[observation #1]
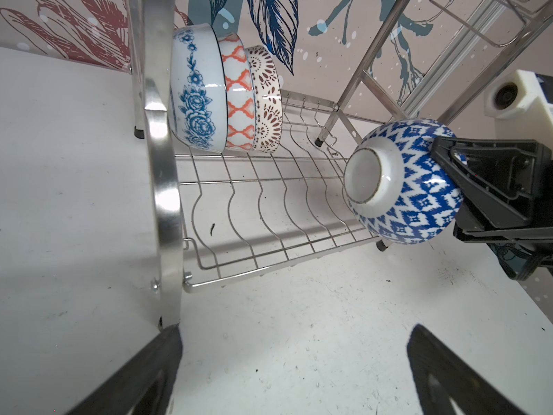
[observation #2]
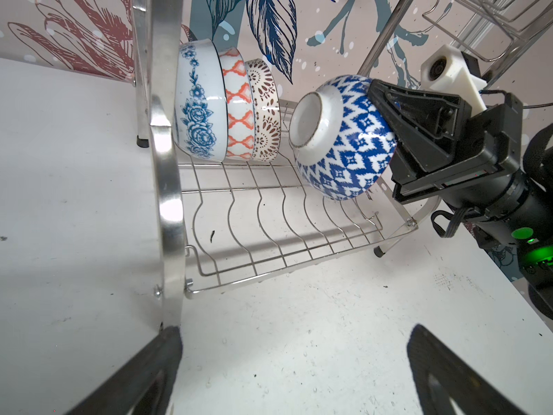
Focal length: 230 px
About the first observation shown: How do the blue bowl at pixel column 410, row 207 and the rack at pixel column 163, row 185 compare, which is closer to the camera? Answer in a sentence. The rack is closer to the camera.
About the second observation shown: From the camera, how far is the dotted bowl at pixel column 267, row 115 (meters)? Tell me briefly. Depth: 0.246 m.
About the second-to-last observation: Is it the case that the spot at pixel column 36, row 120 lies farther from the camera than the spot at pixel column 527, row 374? no
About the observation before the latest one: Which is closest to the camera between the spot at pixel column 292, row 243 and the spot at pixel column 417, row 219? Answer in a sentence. The spot at pixel column 417, row 219 is closer to the camera.
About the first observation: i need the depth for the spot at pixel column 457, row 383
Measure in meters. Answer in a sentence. I'd estimate 0.065 m.
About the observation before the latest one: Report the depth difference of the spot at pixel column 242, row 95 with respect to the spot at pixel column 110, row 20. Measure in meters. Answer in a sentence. My estimate is -0.144 m.
